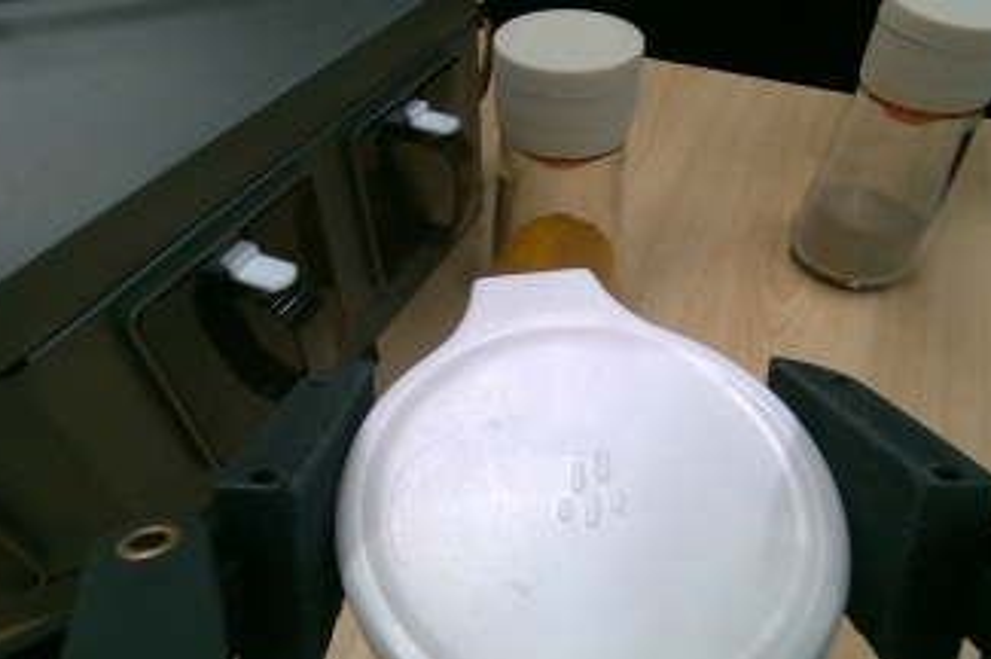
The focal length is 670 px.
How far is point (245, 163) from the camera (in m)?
0.249
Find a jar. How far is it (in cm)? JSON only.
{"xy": [568, 53], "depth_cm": 28.2}
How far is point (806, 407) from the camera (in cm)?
9.5
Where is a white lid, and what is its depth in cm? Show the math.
Pixel: (596, 550)
Endpoints: (339, 501), (837, 501)
Apparent size = 837 − 339 = 498 px
True size ≈ 6.3 cm
Distance = focal length × true size / apparent size = 670 × 6.3 / 498 = 8.5 cm
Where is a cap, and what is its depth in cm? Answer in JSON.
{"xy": [946, 44], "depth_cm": 31.2}
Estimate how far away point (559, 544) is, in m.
0.080
